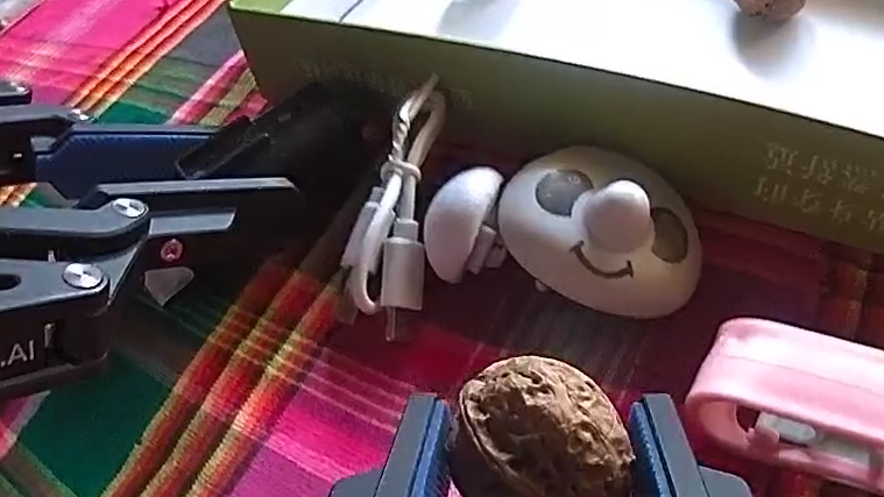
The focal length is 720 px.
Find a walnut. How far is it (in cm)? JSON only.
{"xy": [539, 454], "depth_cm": 10.4}
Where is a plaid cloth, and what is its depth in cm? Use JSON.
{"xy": [217, 402], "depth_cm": 14.8}
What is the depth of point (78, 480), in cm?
13.6
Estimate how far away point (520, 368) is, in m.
0.111
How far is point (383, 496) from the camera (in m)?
0.091
